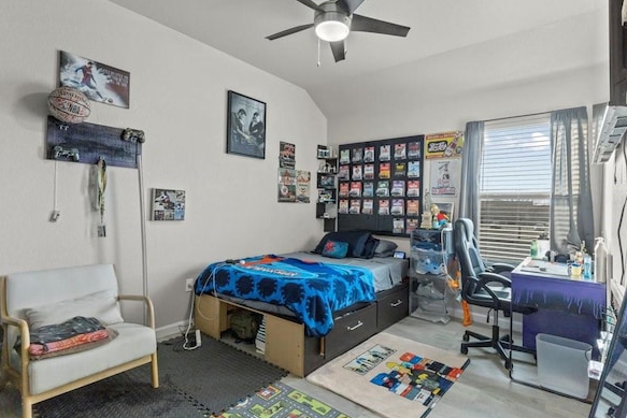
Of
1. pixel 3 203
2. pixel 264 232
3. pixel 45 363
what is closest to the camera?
pixel 45 363

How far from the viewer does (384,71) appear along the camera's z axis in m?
3.83

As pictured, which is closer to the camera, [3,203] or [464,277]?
[3,203]

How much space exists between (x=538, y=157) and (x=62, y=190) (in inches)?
171

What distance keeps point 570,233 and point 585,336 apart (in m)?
0.97

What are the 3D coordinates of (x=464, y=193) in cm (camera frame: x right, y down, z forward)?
(171, -18, 371)

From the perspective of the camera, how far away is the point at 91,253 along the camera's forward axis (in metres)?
2.67

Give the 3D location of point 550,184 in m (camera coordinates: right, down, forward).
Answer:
(2.39, -0.25, 3.29)

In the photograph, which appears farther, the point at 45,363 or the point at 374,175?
the point at 374,175

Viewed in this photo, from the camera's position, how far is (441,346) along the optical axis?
3.02 metres

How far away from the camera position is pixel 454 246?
10.2 feet

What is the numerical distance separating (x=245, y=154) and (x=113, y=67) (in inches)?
59.2

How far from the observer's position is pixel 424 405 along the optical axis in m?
2.12

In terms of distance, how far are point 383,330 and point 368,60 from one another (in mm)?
2899

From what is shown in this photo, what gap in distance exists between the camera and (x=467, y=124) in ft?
12.2

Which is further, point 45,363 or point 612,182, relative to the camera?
point 612,182

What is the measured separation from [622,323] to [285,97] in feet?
12.9

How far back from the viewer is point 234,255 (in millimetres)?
3736

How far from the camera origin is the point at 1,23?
7.21 feet

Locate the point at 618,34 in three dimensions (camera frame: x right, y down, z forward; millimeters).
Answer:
(1173, -671, 1237)

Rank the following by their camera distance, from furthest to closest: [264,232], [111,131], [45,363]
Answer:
[264,232] > [111,131] > [45,363]

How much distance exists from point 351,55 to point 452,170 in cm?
177

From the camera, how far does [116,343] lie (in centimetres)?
203
